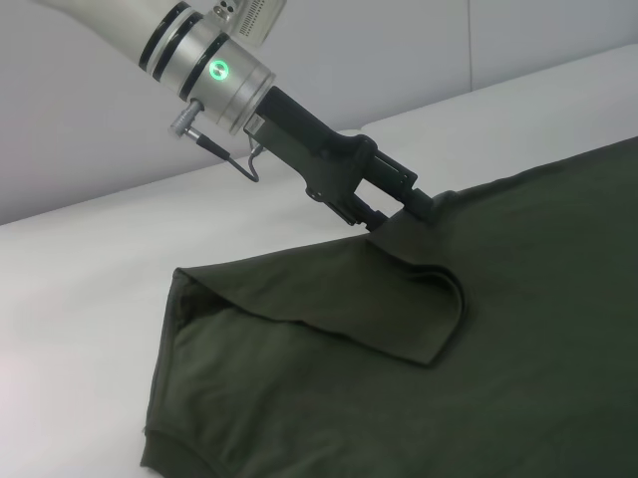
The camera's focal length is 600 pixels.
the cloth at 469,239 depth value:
51 cm.
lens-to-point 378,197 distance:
65 cm.
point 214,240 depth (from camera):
62 cm.
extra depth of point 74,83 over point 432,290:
33 cm.
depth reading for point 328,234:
59 cm.
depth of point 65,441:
38 cm.
